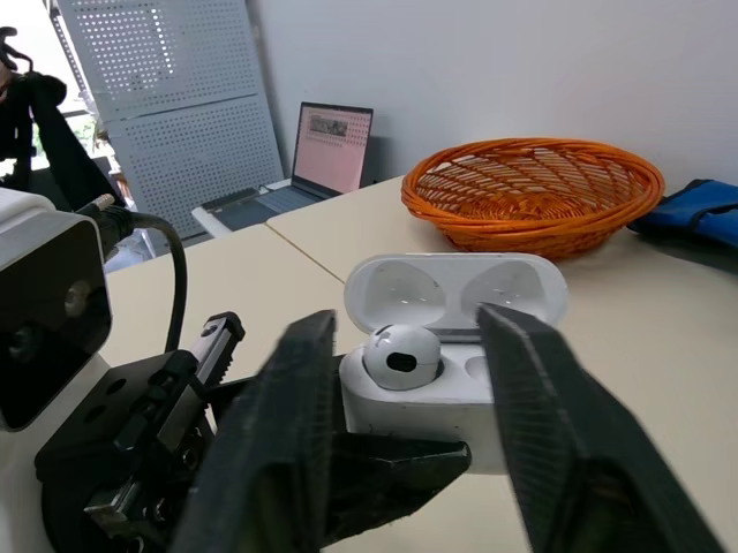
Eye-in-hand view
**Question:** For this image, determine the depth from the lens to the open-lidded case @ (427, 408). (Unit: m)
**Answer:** It's 0.104 m away.

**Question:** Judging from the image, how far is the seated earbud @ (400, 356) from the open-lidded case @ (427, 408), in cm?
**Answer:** Roughly 1.3 cm.

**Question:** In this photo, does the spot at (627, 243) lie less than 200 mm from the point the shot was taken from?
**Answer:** no

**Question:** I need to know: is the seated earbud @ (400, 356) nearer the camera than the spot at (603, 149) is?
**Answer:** yes

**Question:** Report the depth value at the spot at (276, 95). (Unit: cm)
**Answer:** Its depth is about 136.2 cm.

